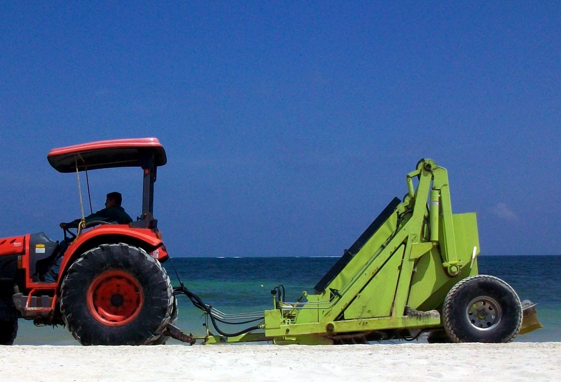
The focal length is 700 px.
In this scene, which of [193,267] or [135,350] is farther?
[193,267]

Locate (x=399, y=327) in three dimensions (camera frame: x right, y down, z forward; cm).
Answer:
(118, 138, 734)

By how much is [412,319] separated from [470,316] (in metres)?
0.58

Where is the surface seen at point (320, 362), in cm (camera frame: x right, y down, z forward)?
(30, 137, 569)

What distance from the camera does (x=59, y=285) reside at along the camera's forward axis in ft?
23.3

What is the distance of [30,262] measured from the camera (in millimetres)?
7550

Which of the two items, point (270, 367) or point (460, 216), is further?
point (460, 216)

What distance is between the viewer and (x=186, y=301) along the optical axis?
19.6 meters

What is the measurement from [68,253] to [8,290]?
1.13 meters

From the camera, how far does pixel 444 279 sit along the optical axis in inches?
298

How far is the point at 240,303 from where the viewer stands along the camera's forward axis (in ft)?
62.7

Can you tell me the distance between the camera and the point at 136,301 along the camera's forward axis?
7.10 meters

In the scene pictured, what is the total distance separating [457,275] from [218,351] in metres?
2.67

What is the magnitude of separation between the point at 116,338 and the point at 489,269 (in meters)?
45.1

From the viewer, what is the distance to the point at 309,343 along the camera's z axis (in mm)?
7509

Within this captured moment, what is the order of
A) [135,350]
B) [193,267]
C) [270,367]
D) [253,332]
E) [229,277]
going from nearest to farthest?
[270,367] → [135,350] → [253,332] → [229,277] → [193,267]

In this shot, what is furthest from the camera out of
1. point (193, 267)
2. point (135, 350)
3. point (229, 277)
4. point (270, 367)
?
point (193, 267)

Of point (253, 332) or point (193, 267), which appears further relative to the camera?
point (193, 267)

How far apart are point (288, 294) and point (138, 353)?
16626 millimetres

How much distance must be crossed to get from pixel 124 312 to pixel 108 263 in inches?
21.6

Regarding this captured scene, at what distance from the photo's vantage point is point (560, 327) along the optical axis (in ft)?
41.6

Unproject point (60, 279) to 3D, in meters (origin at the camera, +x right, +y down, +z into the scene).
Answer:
(-2.31, 0.94, 7.15)

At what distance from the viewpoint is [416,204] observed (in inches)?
298
